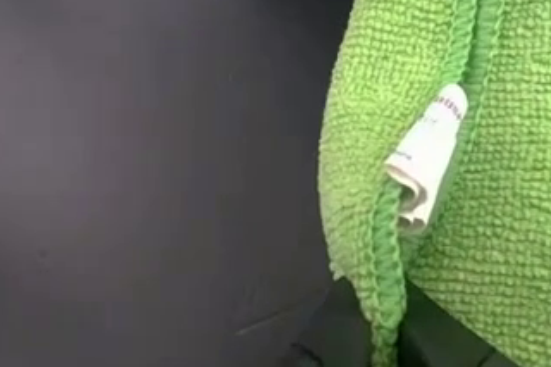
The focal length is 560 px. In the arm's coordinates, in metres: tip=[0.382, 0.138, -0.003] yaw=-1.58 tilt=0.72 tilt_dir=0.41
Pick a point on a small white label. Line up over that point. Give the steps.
Small white label: at (426, 155)
Going straight down, the gripper lands at: (381, 295)
Offset right in the picture ≈ 0.013 m
Offset up in the picture ≈ 0.020 m
Picture right, in the arm's axes = (cos(yaw), sin(yaw)) = (cos(-1.58), sin(-1.58)) = (-0.009, -1.000)
Picture up, in the arm's axes = (-sin(yaw), cos(yaw)) = (1.000, -0.009)
Move = offset right × picture right + offset up × picture up = 0.013 × (-0.009, -1.000) + 0.020 × (1.000, -0.009) = (0.020, -0.013) m
Goal = tip + move = (0.382, 0.138) + (0.020, -0.013) = (0.402, 0.125) m
Length of the move = √(0.020² + (-0.013)²) = 0.024 m
Lined up before the move (within 0.02 m)? 0.024 ≥ 0.02, so no
